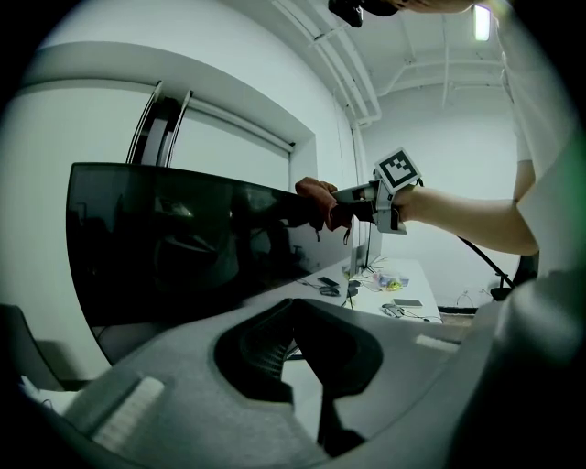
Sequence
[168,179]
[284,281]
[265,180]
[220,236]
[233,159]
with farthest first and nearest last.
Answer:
[265,180] → [233,159] → [284,281] → [220,236] → [168,179]

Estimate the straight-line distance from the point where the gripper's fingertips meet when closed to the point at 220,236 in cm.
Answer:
11.3

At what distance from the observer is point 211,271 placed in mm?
145

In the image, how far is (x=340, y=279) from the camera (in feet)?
1.386

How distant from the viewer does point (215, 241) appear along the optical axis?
0.485ft

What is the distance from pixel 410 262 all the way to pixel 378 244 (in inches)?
24.28

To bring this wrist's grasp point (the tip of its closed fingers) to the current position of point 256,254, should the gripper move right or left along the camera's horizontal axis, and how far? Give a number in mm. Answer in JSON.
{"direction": "left", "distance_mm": 59}

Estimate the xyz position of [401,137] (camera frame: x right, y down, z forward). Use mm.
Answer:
(1586, -1373, 1463)

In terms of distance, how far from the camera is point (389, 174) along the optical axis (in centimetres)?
20.5

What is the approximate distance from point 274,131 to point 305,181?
2.285ft

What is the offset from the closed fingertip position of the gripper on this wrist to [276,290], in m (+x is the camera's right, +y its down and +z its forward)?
(-0.035, 0.047, 0.114)

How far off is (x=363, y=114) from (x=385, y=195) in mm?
2273

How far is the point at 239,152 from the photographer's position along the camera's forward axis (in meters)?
0.628

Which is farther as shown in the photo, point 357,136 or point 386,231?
point 357,136

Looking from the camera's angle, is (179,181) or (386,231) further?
(386,231)

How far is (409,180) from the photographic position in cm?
19.0

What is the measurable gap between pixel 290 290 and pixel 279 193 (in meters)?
0.177

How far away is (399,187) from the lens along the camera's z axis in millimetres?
201

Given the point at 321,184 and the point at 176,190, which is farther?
the point at 321,184

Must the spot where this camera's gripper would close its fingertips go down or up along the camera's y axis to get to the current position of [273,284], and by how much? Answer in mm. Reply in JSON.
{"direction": "down", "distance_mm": 33}

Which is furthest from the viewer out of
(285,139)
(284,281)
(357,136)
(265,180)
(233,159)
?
(357,136)

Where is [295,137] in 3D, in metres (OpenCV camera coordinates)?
(0.019, -0.643, 0.836)

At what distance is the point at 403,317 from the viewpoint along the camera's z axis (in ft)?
1.559

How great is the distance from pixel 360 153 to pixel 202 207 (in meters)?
2.110

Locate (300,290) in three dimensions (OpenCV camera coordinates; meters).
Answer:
(0.017, 0.122, 0.272)

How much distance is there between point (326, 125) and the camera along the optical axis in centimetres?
97.0

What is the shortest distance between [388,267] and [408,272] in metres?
0.238
